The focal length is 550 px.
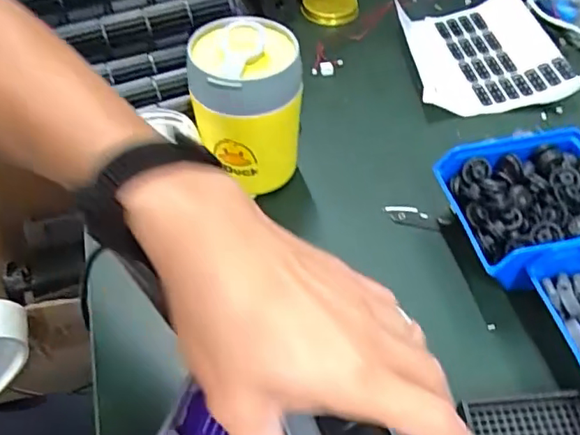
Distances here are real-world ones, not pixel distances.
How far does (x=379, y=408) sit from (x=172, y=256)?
110 mm

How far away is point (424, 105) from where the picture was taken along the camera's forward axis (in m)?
0.596

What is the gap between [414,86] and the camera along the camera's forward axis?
1.978 ft

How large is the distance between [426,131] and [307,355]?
0.407 metres

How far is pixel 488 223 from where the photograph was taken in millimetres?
441

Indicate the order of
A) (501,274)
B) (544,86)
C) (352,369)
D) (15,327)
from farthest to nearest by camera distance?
(544,86) → (15,327) → (501,274) → (352,369)

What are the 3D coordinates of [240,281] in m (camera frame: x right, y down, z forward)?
(-0.021, 0.027, 0.231)

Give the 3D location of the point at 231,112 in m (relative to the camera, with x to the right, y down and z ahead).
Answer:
(-0.046, -0.083, 0.448)

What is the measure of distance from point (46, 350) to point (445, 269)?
54.6 centimetres

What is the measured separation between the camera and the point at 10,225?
1276 mm

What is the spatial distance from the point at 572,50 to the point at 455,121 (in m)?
0.193

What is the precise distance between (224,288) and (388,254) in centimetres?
29.2

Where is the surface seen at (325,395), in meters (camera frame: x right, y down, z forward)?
(0.015, 0.077, 0.235)

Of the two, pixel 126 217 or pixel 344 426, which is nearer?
pixel 126 217

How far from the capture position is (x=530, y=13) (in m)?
0.734

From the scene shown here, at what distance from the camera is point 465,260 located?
48.8cm

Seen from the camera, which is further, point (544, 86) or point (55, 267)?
point (55, 267)

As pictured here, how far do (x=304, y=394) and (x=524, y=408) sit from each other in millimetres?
211

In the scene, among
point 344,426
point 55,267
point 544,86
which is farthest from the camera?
point 55,267

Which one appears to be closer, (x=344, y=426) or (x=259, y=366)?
(x=259, y=366)

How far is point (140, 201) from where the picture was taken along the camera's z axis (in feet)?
0.763

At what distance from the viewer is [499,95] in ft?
2.070

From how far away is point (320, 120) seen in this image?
0.598m
